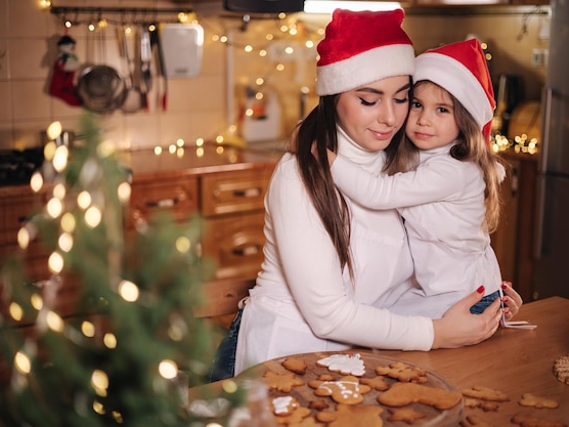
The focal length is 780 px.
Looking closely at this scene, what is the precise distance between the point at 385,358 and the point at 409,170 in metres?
0.47

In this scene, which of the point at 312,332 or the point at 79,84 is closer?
the point at 312,332

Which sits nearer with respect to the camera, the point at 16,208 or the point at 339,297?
the point at 339,297

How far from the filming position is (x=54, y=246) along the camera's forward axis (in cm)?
53

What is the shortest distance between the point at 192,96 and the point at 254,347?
2329 mm

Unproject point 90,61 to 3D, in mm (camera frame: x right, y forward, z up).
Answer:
(-852, 3425, 666)

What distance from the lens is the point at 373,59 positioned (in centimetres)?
156

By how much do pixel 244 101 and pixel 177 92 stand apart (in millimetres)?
360

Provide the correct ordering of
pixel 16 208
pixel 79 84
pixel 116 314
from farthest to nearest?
pixel 79 84, pixel 16 208, pixel 116 314

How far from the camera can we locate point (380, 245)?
5.34 feet

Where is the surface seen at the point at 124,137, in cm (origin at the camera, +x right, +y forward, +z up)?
(-74, 358, 35)

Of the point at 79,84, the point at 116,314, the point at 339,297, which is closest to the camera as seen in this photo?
the point at 116,314

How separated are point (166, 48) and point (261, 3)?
1.97 feet

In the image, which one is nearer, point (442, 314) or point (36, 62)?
point (442, 314)

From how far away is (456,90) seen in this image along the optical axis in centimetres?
163

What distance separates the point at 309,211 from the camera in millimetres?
1496

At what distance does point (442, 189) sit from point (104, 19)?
2.27 m

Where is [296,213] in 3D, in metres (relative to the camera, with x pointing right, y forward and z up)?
(0.02, 1.49, 0.00)

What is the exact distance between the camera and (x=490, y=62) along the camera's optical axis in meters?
4.20

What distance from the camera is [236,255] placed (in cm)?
336

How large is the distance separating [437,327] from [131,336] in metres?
1.02

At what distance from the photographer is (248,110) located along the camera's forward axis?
383cm

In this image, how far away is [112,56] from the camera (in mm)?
3474
